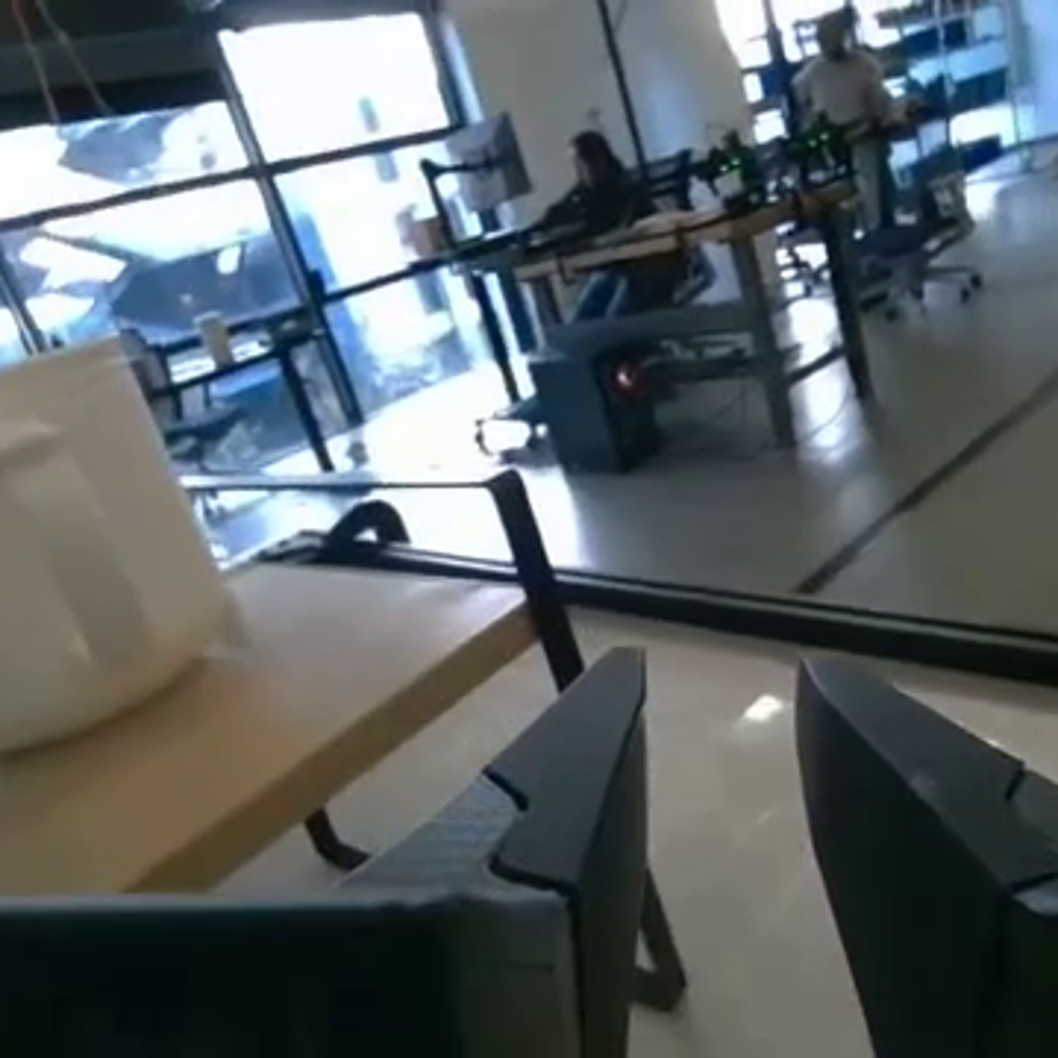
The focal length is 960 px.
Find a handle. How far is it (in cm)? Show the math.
Pixel: (22, 456)
Edge pixels: (3, 425), (140, 658)
Size in pixels = √((140 - 3)² + (658 - 425)²) = 270 px
Real size ≈ 5.6 cm
Depth = focal length · real size / size in pixels = 960 · 5.6 / 270 = 19.9 cm
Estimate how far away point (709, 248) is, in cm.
314.8
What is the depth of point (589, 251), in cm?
331.6
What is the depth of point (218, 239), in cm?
415.2
